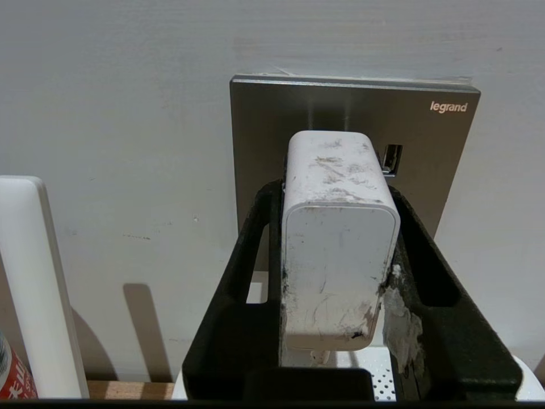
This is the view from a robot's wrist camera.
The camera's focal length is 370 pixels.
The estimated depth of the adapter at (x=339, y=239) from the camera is 10 cm.
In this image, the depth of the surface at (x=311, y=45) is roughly 13 cm.
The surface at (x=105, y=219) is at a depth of 17 cm.
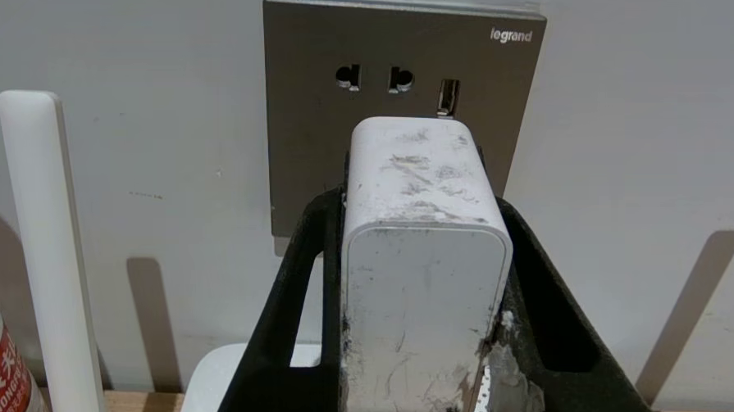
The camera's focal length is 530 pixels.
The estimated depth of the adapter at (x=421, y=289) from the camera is 10 cm.
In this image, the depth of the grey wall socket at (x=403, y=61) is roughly 17 cm.
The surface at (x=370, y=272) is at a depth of 10 cm.
